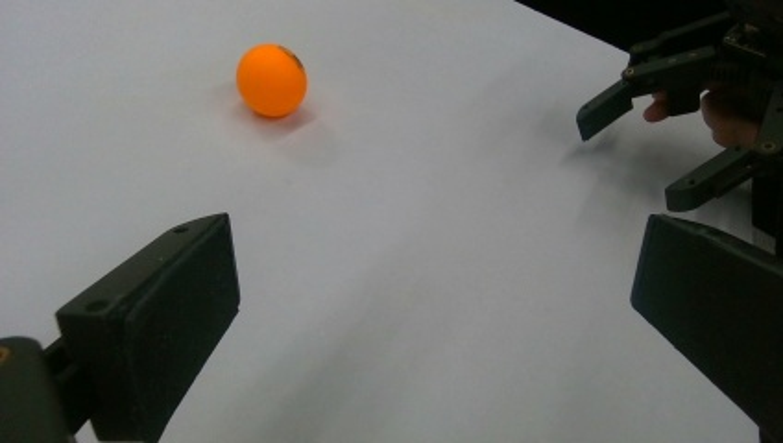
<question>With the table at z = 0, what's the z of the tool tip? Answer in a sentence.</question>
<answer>The tips are 7.8cm up.</answer>
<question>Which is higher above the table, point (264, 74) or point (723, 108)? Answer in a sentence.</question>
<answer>Point (723, 108) is higher.</answer>
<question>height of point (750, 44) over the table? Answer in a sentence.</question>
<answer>It's 9.4cm up.</answer>
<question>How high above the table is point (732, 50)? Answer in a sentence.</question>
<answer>It's 8.8cm up.</answer>
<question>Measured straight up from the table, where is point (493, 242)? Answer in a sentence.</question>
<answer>Its height is 0.0cm.</answer>
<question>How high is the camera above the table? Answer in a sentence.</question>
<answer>It's 16.2cm up.</answer>
